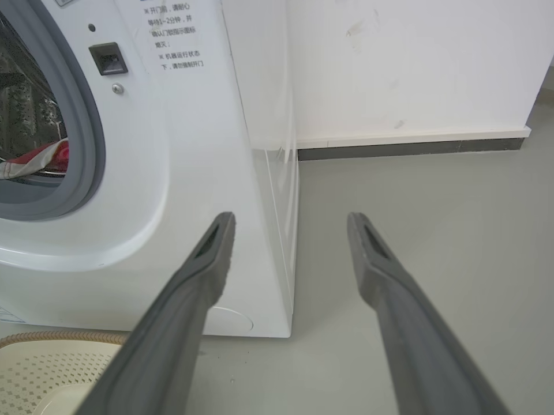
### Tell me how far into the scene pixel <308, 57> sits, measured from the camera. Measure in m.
Approximately 0.74 meters.

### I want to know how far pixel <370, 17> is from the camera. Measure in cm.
The depth is 66 centimeters.

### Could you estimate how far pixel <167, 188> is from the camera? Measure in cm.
Its depth is about 28 centimeters.

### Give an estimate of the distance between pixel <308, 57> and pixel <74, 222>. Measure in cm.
Roughly 66 centimeters.

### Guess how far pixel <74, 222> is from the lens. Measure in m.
Somewhere near 0.36 meters.

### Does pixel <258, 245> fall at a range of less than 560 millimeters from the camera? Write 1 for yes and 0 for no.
1

